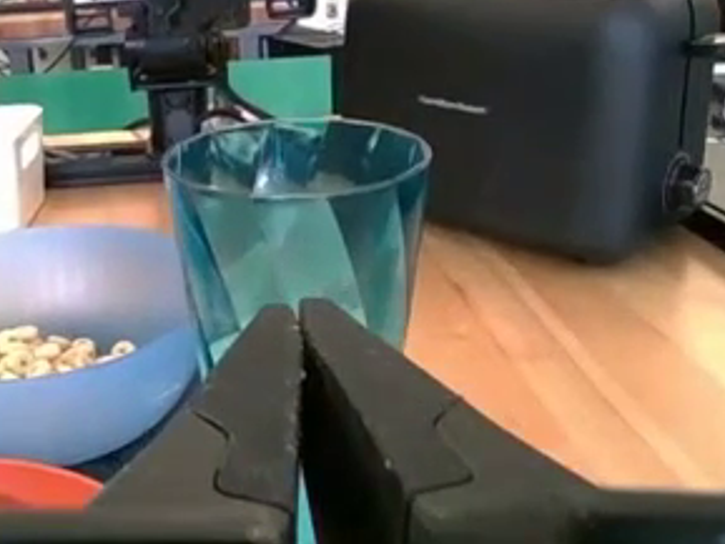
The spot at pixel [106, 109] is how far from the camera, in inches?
It's 73.9 in away.
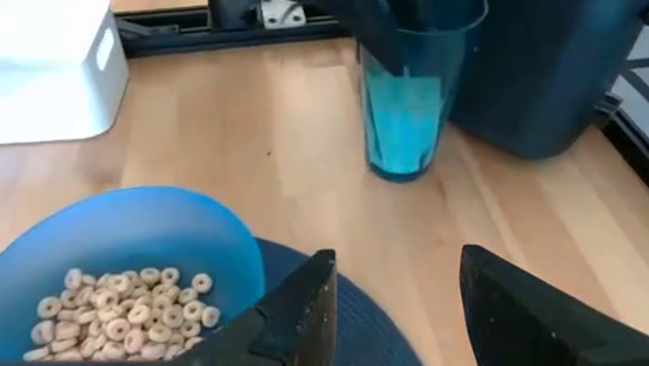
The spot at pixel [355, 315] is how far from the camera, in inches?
It's 12.6 in away.
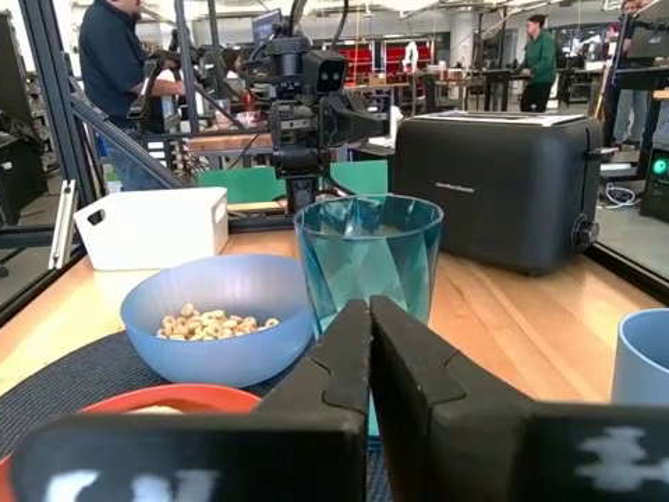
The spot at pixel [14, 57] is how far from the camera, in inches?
It's 135.5 in away.
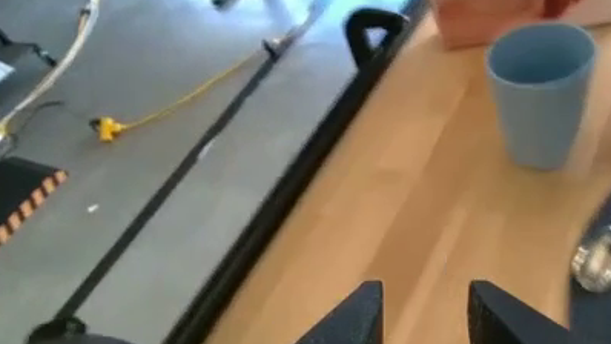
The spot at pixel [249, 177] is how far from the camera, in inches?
It's 72.7 in away.
